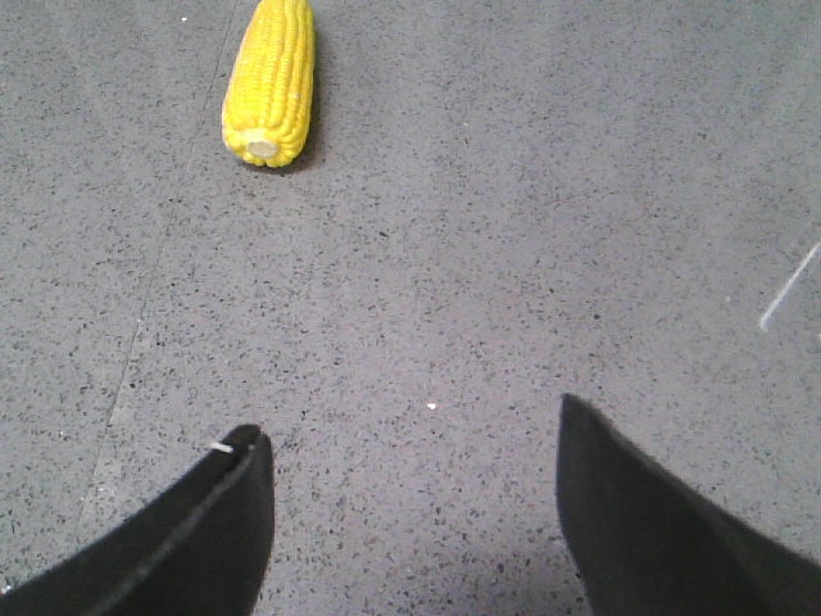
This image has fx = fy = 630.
Tell me if the corn is further right than the fingers. Answer yes or no. No.
How far should the end effector advance along its axis to be level with the corn? Approx. 0.29 m.
